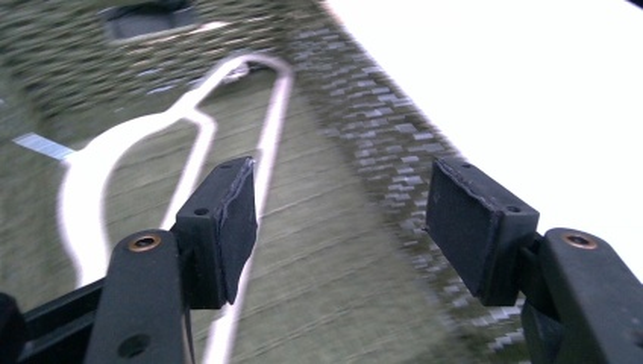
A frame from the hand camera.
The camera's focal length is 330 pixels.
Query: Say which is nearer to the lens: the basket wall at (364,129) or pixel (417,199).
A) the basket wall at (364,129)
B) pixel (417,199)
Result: B
